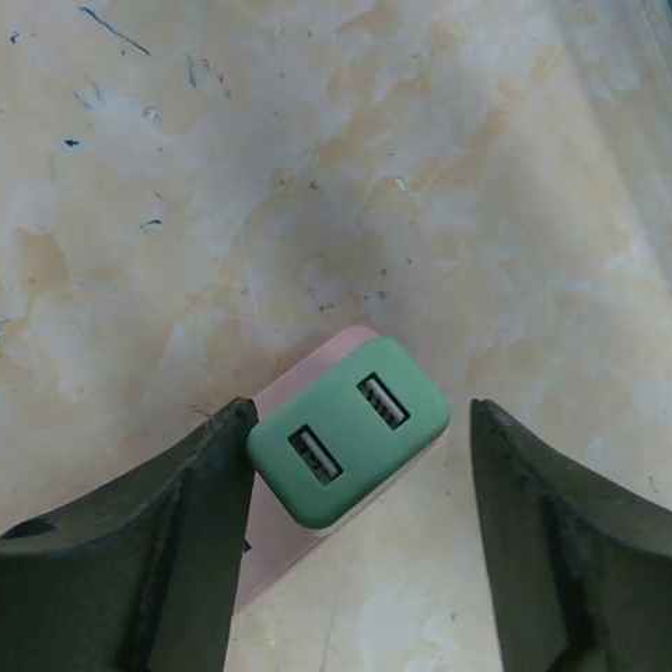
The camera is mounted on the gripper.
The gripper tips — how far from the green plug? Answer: 0.9 inches
